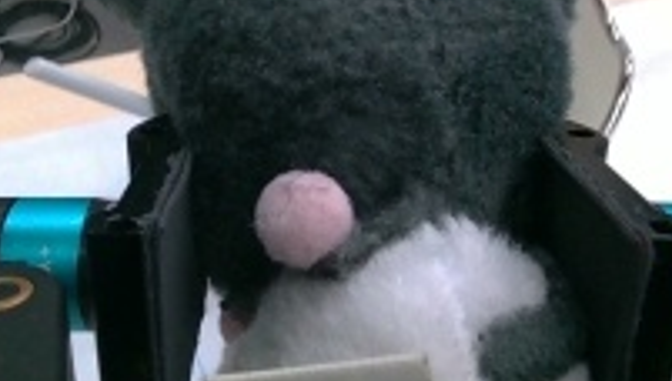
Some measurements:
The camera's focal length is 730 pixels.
When you look at this photo, can you tell me which of the two, the surface at (85,222) or the surface at (38,75), is positioned farther away from the camera that took it?
the surface at (38,75)
What distance separates the surface at (289,121) from the camera? No need to be exact.
approx. 78 millimeters
Say the depth of the surface at (459,158). No need to be exact.
approx. 82 millimeters
In this picture, how far from the camera is the surface at (376,65)? No need to be exact.
approx. 77 millimeters
Find the depth of the surface at (165,158). No need to be exact.
approx. 84 millimeters
Need depth of the surface at (523,329) from the camera. No need to be exact.
approx. 79 millimeters
